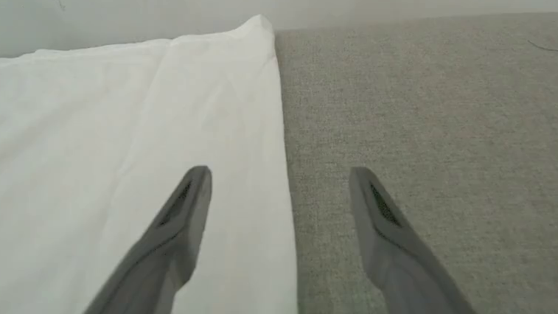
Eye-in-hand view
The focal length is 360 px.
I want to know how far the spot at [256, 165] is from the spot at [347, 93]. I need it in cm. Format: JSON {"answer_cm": 7.5}
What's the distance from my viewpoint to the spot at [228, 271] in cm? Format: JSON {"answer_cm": 13.2}
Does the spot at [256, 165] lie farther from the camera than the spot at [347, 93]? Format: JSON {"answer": false}
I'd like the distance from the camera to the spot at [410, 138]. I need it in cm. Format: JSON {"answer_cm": 17.4}
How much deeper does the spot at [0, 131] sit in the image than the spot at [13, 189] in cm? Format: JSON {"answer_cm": 3.5}
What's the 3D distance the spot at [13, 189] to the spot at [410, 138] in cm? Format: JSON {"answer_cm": 18.9}
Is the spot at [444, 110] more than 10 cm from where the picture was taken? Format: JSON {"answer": true}
